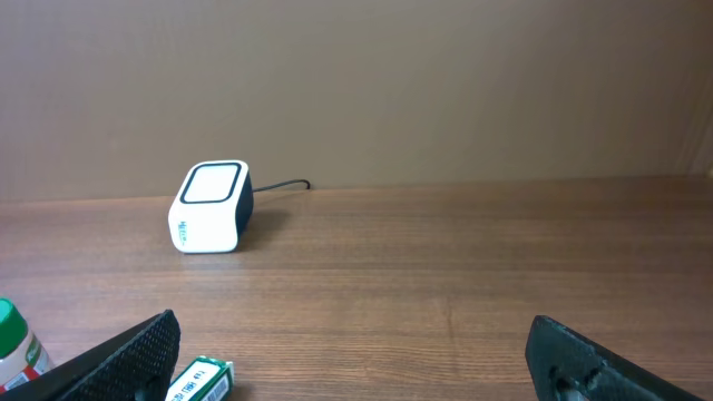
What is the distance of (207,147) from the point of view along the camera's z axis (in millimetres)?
613

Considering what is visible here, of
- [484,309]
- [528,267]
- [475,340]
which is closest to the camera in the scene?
[475,340]

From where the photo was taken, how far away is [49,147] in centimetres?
62.9

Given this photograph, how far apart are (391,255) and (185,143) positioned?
407mm

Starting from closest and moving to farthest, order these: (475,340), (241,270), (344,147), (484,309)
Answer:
(475,340), (484,309), (241,270), (344,147)

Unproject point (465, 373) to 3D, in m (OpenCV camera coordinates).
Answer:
(0.090, 0.140, 0.288)

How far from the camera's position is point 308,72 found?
55.1 centimetres

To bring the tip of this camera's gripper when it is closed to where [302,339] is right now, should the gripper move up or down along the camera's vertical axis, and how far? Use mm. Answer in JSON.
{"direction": "down", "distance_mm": 94}

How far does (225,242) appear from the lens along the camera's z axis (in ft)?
1.523

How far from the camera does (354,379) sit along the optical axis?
29.1 centimetres

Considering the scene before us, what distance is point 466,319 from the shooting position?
0.340m

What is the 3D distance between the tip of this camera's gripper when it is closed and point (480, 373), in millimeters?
242

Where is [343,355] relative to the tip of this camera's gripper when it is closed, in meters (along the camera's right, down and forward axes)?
(-0.008, 0.101, 0.218)

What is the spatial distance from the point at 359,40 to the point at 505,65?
21.8 cm

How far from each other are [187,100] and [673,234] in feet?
2.313

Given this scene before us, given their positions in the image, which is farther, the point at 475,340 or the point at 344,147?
the point at 344,147

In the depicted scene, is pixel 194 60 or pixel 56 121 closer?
pixel 194 60

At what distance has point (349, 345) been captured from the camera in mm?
322

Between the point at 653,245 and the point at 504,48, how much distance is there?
32.1cm

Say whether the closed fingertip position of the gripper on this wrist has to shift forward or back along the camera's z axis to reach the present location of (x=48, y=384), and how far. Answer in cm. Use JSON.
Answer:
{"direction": "back", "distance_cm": 3.6}

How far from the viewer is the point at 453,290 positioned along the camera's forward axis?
1.240 feet

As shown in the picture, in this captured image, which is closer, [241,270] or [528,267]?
[528,267]

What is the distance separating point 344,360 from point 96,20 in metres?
0.596

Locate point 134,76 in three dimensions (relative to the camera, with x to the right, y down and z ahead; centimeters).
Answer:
(-34.6, -19.5, 56.7)

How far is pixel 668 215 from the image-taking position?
0.480m

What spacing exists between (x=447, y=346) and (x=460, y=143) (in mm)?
363

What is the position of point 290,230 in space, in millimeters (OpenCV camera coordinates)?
(-90, 44, 516)
